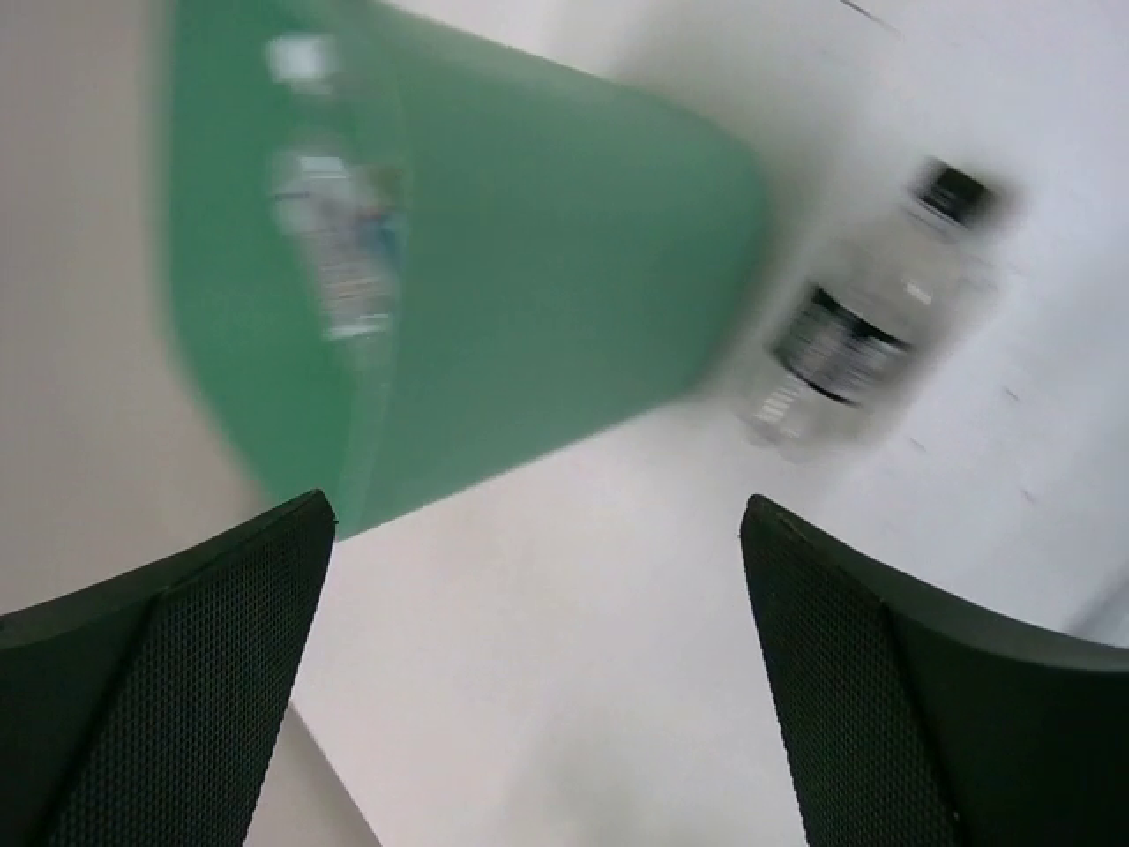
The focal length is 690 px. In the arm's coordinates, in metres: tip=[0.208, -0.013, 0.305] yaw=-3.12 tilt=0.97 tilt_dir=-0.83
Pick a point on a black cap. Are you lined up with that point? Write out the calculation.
Black cap: at (949, 193)
Where the gripper would land if lowered straight down: (940, 380)
Offset right in the image ≈ 0.006 m
Offset up in the image ≈ 0.088 m
Image right, in the arm's axes = (cos(yaw), sin(yaw)) = (cos(-3.12), sin(-3.12)) = (-1.000, -0.022)
Image up, in the arm's axes = (-sin(yaw), cos(yaw)) = (0.022, -1.000)
Move = offset right × image right + offset up × image up = 0.006 × (-1.000, -0.022) + 0.088 × (0.022, -1.000) = (-0.004, -0.088) m
New position = tip + move = (0.208, -0.013) + (-0.004, -0.088) = (0.204, -0.101) m
Distance to move = √((-0.004)² + (-0.088)²) = 0.088 m
Lined up (within 0.02 m)? 0.088 ≥ 0.02, so no
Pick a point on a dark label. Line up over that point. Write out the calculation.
Dark label: at (840, 353)
Where the gripper would land if lowered straight down: (940, 380)
Offset right in the image ≈ -0.029 m
Offset up in the image ≈ 0.016 m
Image right, in the arm's axes = (cos(yaw), sin(yaw)) = (cos(-3.12), sin(-3.12)) = (-1.000, -0.022)
Image up, in the arm's axes = (-sin(yaw), cos(yaw)) = (0.022, -1.000)
Move = offset right × image right + offset up × image up = -0.029 × (-1.000, -0.022) + 0.016 × (0.022, -1.000) = (0.029, -0.015) m
New position = tip + move = (0.208, -0.013) + (0.029, -0.015) = (0.237, -0.028) m
Distance to move = √(0.029² + (-0.015)²) = 0.033 m
Lined up before the move (within 0.02 m)? 0.033 ≥ 0.02, so no
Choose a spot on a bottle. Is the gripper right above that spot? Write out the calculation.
Bottle: at (884, 281)
Where the gripper would land if lowered straight down: (940, 380)
Offset right in the image ≈ -0.013 m
Offset up in the image ≈ 0.049 m
Image right, in the arm's axes = (cos(yaw), sin(yaw)) = (cos(-3.12), sin(-3.12)) = (-1.000, -0.022)
Image up, in the arm's axes = (-sin(yaw), cos(yaw)) = (0.022, -1.000)
Move = offset right × image right + offset up × image up = -0.013 × (-1.000, -0.022) + 0.049 × (0.022, -1.000) = (0.014, -0.049) m
New position = tip + move = (0.208, -0.013) + (0.014, -0.049) = (0.222, -0.062) m
Distance to move = √(0.014² + (-0.049)²) = 0.051 m
Lined up (within 0.02 m)? 0.051 ≥ 0.02, so no
